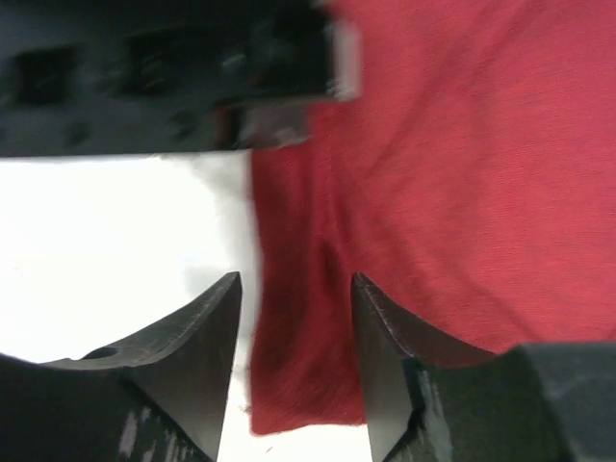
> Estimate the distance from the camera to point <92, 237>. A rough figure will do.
The depth of point <92, 237> is 167 mm.
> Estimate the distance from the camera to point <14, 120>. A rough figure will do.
The depth of point <14, 120> is 61 mm.
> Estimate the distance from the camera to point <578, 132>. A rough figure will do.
The depth of point <578, 132> is 179 mm.
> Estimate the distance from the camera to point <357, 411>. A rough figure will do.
The depth of point <357, 411> is 195 mm.
